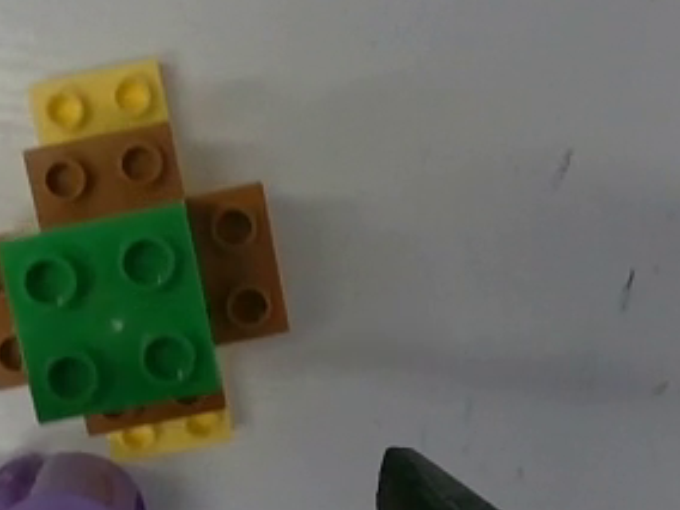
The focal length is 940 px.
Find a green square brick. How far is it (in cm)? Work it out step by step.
Position in the image: (108, 307)
Endpoints: (18, 335), (205, 295)
Size in the image = √((205 − 18)² + (335 − 295)²) = 191 px
Physical size ≈ 3.2 cm
Depth = focal length × physical size / size in the image = 940 × 3.2 / 191 = 15.7 cm
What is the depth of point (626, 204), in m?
0.239
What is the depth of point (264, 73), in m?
0.230
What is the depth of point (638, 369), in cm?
24.8
